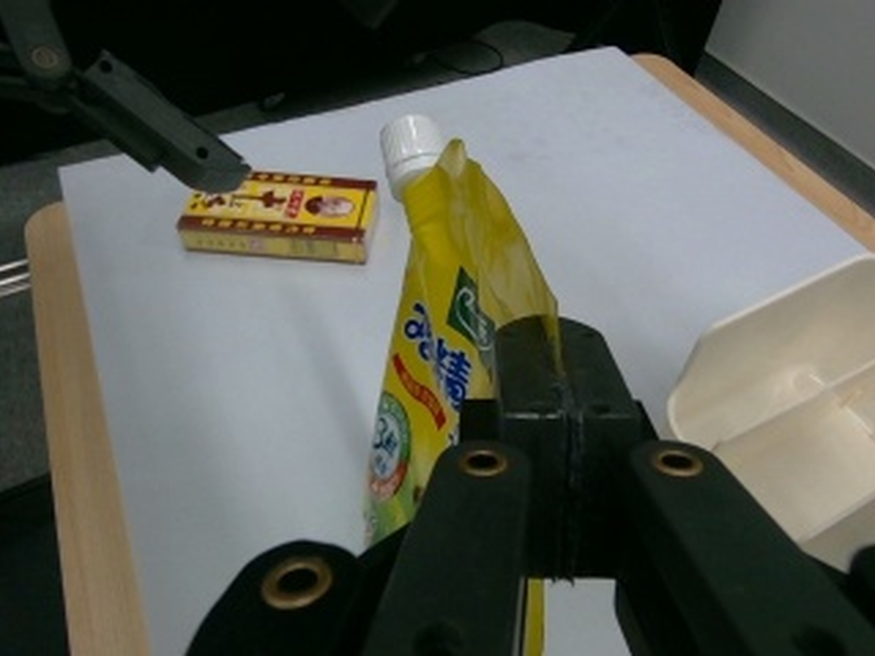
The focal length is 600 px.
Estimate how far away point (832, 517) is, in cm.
29.8
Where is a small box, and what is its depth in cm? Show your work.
Location: (283, 217)
Opposite edges: (185, 207), (373, 222)
Apparent size = sqrt((373 - 185)**2 + (222 - 207)**2) = 189 px
Real size ~ 12.5 cm
Distance = focal length * real size / apparent size = 600 * 12.5 / 189 = 39.7 cm
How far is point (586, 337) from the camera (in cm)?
11.1
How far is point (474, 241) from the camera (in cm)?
15.5
